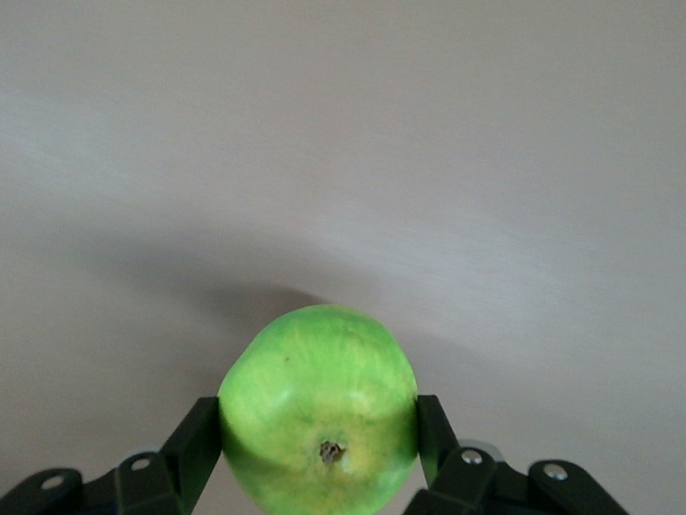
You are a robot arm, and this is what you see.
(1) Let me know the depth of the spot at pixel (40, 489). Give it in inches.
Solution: I'd say 3.8 inches.
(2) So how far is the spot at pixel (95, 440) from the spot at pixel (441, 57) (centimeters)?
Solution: Estimated: 32.2 centimeters.
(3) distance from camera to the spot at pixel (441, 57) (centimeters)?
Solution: Around 25.8 centimeters.
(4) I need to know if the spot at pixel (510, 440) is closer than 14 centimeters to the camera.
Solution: No
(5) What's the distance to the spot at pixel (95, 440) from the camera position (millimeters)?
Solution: The camera is 257 millimeters from the spot at pixel (95, 440).
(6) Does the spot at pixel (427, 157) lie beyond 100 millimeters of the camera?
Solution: Yes
